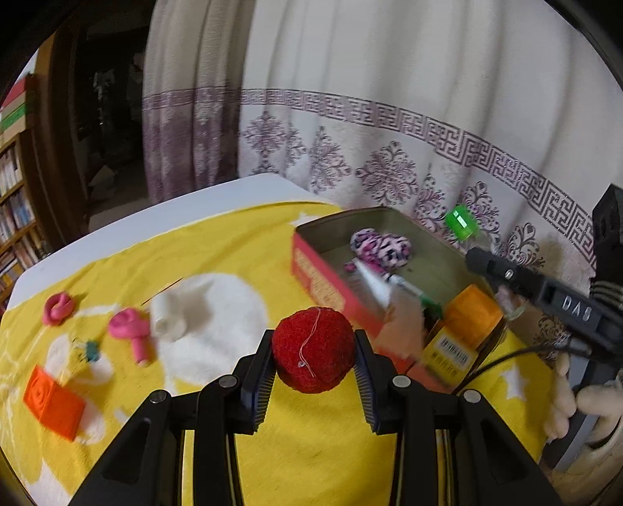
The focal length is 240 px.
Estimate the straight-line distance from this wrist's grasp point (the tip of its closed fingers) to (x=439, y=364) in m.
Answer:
0.11

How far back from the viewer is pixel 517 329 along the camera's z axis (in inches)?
10.23

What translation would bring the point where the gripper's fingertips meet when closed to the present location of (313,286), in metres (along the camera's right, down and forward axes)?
(-0.002, -0.020, 0.134)

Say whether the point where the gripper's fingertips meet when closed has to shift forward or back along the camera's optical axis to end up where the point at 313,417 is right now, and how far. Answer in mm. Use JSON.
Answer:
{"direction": "forward", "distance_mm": 45}

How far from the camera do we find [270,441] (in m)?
0.16

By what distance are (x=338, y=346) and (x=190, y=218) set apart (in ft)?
1.34

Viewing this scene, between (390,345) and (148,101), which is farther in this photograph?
(148,101)

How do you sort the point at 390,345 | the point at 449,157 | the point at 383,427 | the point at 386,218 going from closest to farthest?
the point at 383,427 < the point at 390,345 < the point at 449,157 < the point at 386,218

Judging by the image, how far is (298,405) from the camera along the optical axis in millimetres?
182

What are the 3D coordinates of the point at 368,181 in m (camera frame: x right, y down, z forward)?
(0.106, -0.183, 0.444)

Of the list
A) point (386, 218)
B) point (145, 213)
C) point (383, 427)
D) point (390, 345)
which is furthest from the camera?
point (145, 213)

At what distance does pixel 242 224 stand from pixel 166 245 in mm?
135

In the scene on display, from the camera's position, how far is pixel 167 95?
40.4cm

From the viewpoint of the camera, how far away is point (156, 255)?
1.028 ft

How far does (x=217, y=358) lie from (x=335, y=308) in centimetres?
12.8

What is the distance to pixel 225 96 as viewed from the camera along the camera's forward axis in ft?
1.65

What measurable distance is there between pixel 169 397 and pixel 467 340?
0.24 meters

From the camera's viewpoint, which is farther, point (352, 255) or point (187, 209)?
point (187, 209)

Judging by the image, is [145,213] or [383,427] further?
[145,213]

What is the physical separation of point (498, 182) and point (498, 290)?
0.27m

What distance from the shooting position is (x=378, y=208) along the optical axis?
0.35 metres

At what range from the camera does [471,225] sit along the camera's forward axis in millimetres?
156

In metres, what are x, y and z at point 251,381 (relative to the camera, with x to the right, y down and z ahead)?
(-0.022, 0.037, 0.075)

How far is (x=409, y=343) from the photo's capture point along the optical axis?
0.541 ft

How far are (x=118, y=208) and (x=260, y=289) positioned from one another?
242.3 cm

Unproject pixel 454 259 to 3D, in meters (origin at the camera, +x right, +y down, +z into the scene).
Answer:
(0.189, -0.019, 0.285)

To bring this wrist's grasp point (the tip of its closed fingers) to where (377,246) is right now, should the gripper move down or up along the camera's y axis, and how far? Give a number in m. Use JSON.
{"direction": "up", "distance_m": 0.070}
